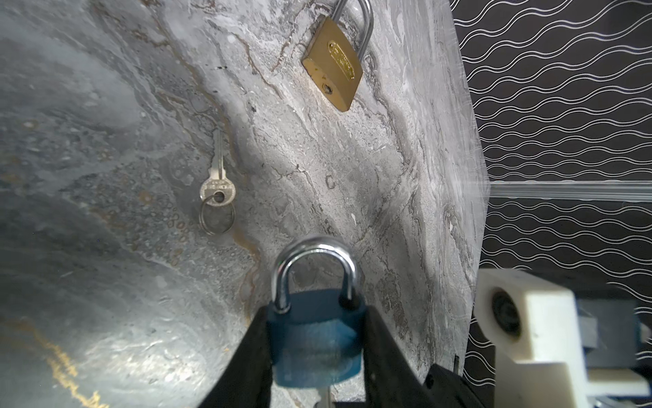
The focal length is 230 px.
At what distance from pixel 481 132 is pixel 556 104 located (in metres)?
0.16

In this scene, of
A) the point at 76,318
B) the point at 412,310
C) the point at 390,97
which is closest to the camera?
the point at 76,318

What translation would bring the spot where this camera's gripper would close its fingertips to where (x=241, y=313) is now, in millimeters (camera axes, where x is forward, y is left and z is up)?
(58, 52, -25)

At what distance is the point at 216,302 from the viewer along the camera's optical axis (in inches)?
5.51

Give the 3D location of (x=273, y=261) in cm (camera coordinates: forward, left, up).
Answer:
(16.8, 3.4, -4.9)

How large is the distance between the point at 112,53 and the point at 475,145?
2.305 ft

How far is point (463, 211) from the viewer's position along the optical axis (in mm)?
531

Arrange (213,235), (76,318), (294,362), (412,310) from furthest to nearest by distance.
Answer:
(412,310), (213,235), (76,318), (294,362)

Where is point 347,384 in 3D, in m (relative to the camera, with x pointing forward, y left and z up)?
(0.064, -0.008, -0.051)

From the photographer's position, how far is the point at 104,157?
4.07 inches

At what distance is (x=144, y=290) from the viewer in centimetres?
11.5

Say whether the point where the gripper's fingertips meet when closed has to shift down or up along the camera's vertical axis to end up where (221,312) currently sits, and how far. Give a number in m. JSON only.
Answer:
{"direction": "down", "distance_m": 0.021}

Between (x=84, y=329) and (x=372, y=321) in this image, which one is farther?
(x=84, y=329)

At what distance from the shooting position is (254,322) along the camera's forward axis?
79 millimetres

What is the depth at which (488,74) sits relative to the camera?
0.54 m

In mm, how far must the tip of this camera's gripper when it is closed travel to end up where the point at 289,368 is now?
32

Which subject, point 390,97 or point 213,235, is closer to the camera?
point 213,235

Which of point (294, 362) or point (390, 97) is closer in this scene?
point (294, 362)

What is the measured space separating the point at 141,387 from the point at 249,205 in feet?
0.33

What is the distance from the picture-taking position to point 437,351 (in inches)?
16.61

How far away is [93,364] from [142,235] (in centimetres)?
5.5

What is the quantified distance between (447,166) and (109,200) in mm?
488

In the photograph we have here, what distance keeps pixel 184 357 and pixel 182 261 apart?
0.05 m

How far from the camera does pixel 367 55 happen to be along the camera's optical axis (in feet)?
0.82

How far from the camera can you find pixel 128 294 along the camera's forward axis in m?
0.11

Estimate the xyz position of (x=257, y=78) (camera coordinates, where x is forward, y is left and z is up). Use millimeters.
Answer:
(156, 43, 71)

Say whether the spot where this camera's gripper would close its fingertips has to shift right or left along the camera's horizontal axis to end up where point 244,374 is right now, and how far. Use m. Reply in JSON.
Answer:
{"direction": "left", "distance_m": 0.019}
